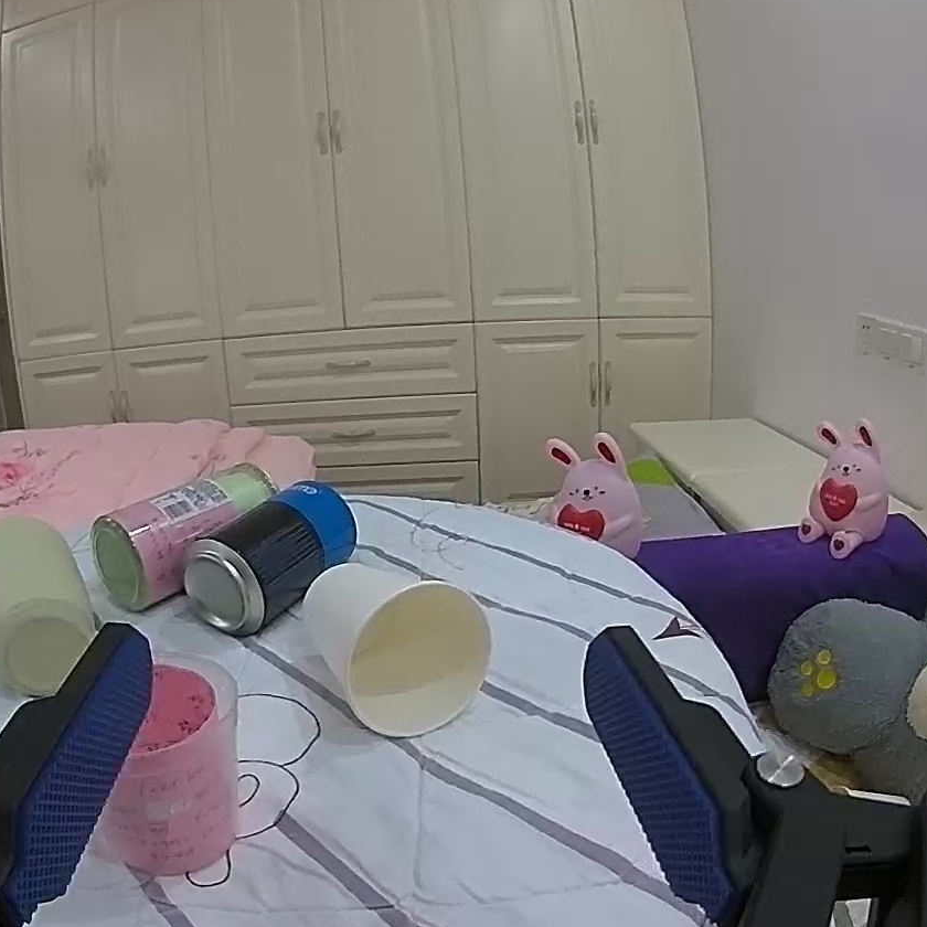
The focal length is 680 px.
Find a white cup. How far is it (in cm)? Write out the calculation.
Location: (405, 646)
Edges: (334, 675), (472, 598)
Apparent size = √((472 − 334)² + (675 − 598)²) = 158 px
Actual size ≈ 7.0 cm
Distance from the camera = focal length × actual size / apparent size = 680 × 7.0 / 158 = 30.1 cm
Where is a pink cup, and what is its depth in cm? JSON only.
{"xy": [171, 805], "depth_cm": 20.2}
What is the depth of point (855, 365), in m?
1.191
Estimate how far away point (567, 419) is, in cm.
212.4
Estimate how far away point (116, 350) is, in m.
2.170
